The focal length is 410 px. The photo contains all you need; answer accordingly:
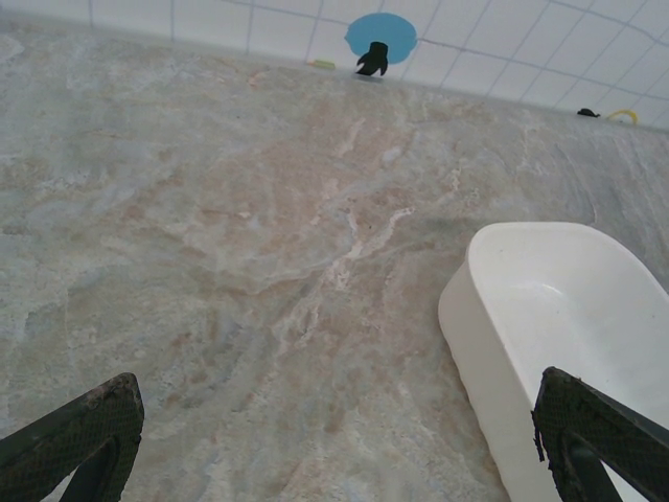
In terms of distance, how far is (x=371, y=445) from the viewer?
23.3 centimetres

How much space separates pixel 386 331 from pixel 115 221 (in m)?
0.196

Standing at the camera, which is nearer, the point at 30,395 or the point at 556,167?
the point at 30,395

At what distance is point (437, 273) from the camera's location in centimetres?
32.8

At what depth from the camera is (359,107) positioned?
1.430 feet

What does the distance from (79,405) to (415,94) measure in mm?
488

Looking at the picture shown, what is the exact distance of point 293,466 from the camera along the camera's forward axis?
215mm

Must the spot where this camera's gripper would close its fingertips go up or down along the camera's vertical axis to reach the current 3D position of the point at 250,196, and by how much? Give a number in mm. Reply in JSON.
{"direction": "up", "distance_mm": 77}

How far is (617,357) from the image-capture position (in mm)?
313

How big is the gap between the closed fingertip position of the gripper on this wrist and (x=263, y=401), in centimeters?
14.9

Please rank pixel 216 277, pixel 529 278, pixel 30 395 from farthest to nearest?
pixel 529 278 → pixel 216 277 → pixel 30 395

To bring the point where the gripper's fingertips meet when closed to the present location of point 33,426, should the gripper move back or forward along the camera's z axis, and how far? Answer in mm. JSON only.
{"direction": "back", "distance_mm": 27}

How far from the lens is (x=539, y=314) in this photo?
33.1 cm

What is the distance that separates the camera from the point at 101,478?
81 mm

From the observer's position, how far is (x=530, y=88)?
59.5 cm

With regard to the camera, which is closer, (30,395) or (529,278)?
(30,395)

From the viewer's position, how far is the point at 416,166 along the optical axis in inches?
15.84

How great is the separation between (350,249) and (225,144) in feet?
0.454

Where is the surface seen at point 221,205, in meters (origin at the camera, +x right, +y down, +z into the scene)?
(-0.083, -0.035, 0.303)

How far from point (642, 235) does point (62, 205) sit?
55.9 cm

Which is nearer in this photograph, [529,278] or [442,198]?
[529,278]

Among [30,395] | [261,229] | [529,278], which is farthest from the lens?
[529,278]

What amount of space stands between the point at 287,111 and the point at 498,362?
0.957 feet

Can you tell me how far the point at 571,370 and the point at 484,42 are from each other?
416 mm

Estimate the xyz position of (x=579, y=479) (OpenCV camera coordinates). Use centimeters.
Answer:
(4.9, 4.5, 8.0)

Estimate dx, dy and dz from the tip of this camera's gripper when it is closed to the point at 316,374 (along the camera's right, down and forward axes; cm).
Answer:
(-1.2, 4.1, 15.3)

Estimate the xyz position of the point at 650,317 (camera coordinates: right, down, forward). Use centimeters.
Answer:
(23.1, 4.7, 29.4)
